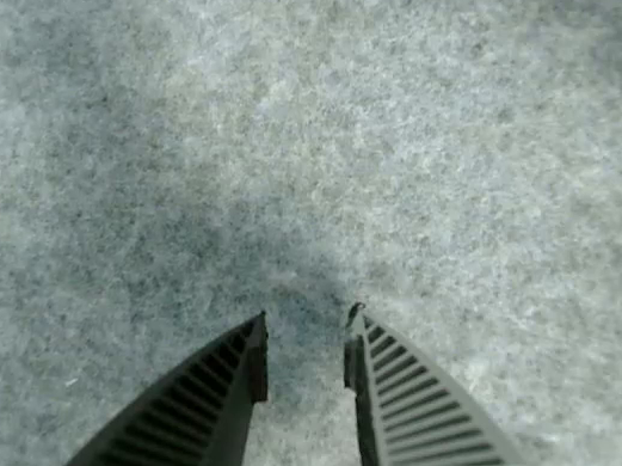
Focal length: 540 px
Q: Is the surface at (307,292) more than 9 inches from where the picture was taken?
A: No
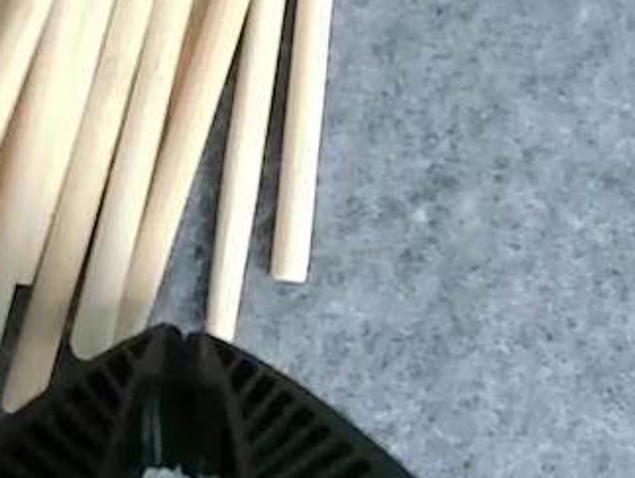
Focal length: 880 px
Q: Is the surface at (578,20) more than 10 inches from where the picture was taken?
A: No
